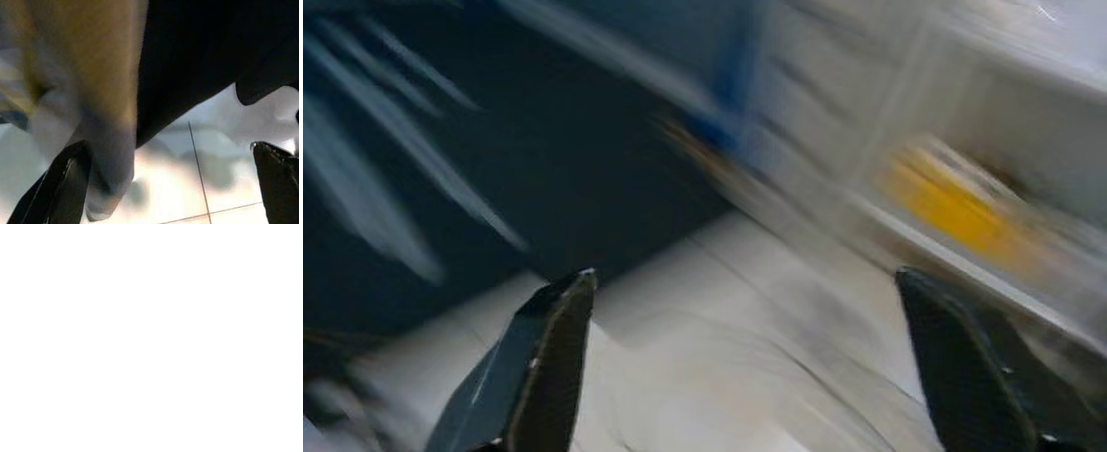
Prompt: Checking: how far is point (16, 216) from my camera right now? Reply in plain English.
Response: In camera coordinates, point (16, 216) has a depth of 0.070 metres.

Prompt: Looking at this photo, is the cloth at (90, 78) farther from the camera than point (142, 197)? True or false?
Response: false

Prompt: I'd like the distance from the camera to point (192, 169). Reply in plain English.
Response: The distance between the lens and point (192, 169) is 0.725 metres.

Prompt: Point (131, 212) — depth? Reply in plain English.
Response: The distance from the camera to point (131, 212) comes out to 0.652 metres.

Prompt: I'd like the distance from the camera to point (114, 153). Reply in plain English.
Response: Relative to the camera, point (114, 153) sits at a depth of 0.104 metres.

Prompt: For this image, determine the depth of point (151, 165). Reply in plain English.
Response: Point (151, 165) is at a depth of 0.705 metres.

